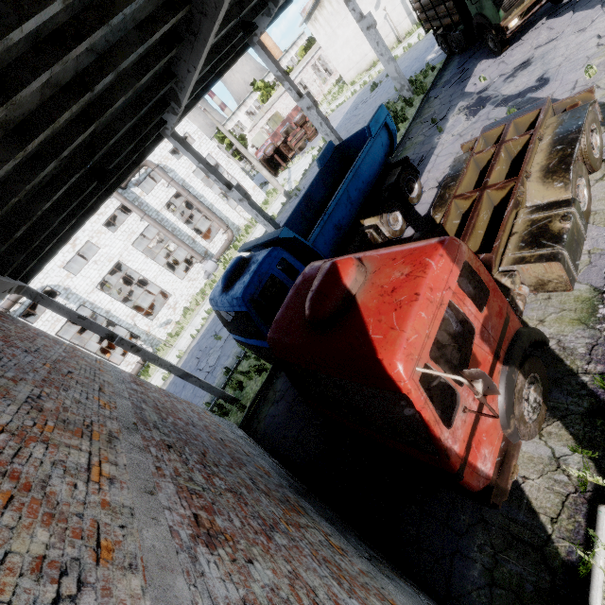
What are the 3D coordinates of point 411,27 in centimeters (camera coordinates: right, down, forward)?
(1015, -2553, 2812)

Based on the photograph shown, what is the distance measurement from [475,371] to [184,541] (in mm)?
2907

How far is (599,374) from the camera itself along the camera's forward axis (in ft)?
15.3

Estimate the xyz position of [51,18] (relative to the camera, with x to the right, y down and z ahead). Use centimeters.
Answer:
(-334, -378, 402)

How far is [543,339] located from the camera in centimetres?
441

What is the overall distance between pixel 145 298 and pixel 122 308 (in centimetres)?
1435

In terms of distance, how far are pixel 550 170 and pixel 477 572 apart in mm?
6912

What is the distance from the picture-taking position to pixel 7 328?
6234 millimetres

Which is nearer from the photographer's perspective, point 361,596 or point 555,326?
point 361,596

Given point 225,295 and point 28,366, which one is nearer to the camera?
point 28,366

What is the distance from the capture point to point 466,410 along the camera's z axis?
3.28 m

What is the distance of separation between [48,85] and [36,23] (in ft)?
6.33

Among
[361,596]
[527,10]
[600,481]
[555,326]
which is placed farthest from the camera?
[527,10]

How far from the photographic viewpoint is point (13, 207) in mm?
6332

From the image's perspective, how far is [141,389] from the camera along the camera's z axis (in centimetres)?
770

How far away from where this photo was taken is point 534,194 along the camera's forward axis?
5.91 m

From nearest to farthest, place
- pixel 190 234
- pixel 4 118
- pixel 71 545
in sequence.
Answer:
pixel 71 545 < pixel 4 118 < pixel 190 234

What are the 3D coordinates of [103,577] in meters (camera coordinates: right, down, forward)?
(-1.17, 1.62, 1.79)

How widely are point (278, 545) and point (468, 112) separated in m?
15.4

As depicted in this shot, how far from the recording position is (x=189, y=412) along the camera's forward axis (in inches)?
328

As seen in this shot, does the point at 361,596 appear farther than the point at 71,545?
Yes

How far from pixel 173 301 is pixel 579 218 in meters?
28.3

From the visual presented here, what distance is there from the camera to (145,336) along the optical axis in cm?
2662
